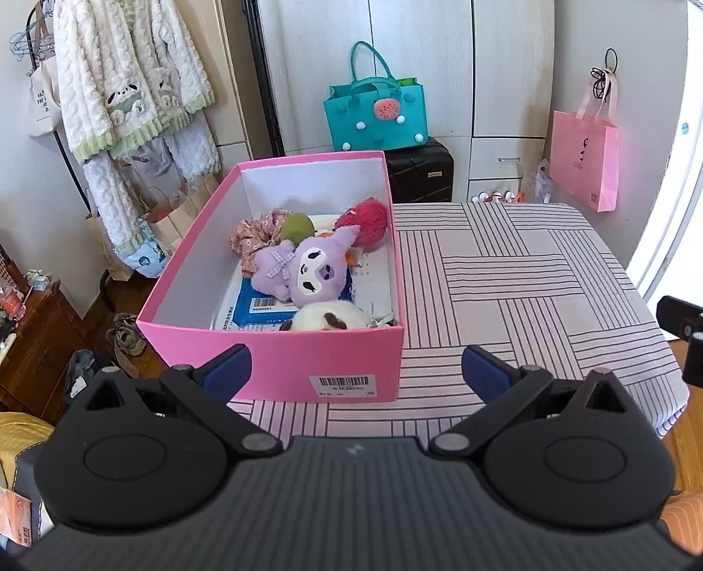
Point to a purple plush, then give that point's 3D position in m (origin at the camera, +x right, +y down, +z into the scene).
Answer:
[314, 270], at (-0.040, -0.001, 0.330)

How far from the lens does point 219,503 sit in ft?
0.131

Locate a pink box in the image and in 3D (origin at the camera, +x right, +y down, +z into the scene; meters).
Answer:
(281, 365), at (-0.053, 0.068, 0.230)

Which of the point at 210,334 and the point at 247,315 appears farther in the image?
the point at 247,315

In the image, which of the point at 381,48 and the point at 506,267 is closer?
the point at 506,267

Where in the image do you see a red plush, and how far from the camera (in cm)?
(367, 215), 38.0 cm

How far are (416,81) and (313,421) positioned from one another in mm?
1045

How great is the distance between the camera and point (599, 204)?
29.48 inches

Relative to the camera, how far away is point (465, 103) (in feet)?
3.370

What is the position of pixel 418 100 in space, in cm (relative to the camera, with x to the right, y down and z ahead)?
(19.1, -50.6, 86.7)

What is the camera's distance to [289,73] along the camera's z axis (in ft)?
3.067

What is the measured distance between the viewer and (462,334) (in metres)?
0.323

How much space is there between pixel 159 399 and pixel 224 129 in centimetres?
130.0

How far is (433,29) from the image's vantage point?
846 millimetres

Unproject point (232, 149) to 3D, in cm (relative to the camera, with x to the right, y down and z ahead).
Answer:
(-49.2, -49.1, 120.0)

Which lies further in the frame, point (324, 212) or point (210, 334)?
point (324, 212)

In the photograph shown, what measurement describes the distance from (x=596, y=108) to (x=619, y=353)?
0.859 m

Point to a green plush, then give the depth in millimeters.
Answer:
[297, 226], 366 millimeters

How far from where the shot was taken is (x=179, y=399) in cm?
7.2

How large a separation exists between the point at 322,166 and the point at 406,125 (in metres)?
0.613

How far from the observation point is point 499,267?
0.392 metres

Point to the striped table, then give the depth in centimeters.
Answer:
[527,281], 36.8 centimeters
